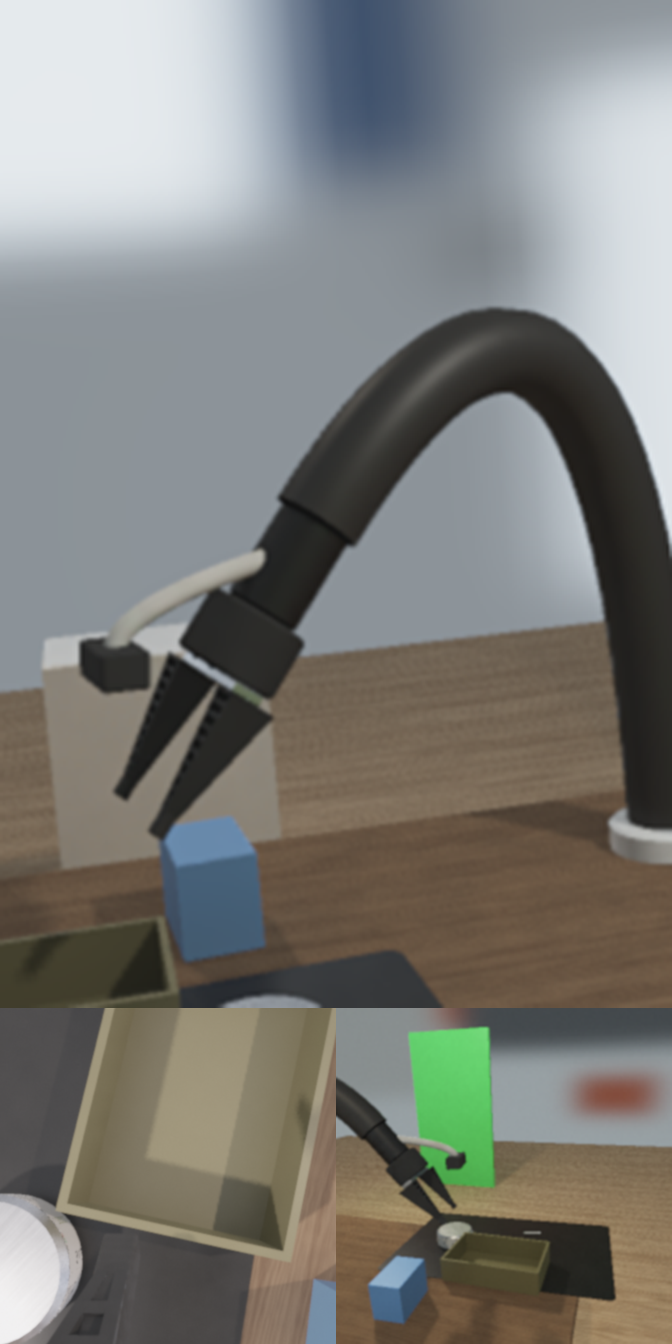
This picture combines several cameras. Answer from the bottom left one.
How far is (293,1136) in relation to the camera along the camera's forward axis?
0.631ft

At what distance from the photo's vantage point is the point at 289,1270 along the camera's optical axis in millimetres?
216

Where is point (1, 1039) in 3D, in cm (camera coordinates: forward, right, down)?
(22.6, -11.1, -9.1)

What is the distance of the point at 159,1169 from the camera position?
8.52 inches

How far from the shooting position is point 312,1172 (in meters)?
0.220

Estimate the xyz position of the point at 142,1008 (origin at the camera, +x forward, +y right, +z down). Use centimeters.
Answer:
(22.4, -1.7, -11.2)

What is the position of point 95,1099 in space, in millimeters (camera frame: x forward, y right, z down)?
(180, -39, -41)

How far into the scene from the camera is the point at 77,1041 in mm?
226

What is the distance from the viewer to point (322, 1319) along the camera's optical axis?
19.5 centimetres

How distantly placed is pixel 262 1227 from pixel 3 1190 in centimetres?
17.0

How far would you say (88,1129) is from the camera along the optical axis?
0.179 meters

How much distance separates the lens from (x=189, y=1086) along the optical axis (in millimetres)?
220

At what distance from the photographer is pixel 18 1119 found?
0.222m
